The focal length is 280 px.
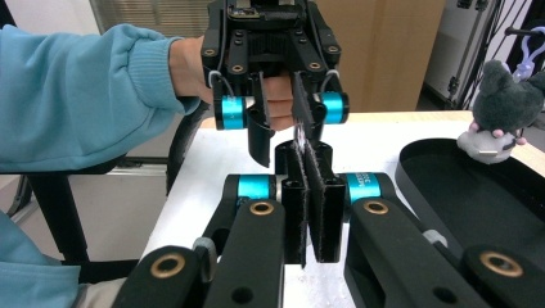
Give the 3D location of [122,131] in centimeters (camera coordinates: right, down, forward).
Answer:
(-16.3, -2.4, 30.3)

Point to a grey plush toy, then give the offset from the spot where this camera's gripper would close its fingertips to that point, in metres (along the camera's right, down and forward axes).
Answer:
(498, 109), offset (0.248, -0.056, 0.202)

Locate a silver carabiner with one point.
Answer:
[298,136]

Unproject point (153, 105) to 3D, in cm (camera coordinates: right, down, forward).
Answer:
(-12.7, -5.1, 29.9)

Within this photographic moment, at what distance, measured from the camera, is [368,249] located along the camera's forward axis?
0.062 metres

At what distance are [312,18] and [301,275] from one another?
0.215m

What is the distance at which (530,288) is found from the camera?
4.9cm

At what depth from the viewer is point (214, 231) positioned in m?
0.074

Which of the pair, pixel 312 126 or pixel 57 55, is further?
pixel 57 55

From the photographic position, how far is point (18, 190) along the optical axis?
1573 mm

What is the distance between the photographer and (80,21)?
1.937 metres

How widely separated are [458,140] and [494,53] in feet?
3.586

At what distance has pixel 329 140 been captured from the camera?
47.4cm

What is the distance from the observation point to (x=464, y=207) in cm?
32.9

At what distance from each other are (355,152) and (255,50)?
0.299 metres

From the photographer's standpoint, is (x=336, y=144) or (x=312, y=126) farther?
(x=336, y=144)

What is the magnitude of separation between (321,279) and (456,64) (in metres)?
2.257

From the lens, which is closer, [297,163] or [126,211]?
[297,163]

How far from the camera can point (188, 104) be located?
1.023 ft

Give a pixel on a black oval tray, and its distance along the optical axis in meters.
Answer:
(449, 193), 0.351 meters
